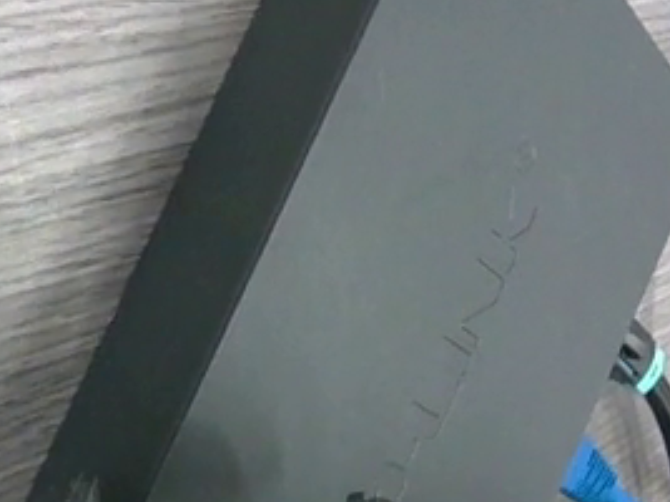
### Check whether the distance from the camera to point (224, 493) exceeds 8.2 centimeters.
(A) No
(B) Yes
B

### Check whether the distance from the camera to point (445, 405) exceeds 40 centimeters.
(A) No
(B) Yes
A

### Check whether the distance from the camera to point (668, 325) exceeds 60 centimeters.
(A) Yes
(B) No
B

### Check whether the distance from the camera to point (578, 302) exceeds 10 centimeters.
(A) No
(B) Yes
B

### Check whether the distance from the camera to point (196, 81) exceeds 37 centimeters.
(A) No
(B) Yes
A

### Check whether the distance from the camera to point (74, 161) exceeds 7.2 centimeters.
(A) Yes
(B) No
A

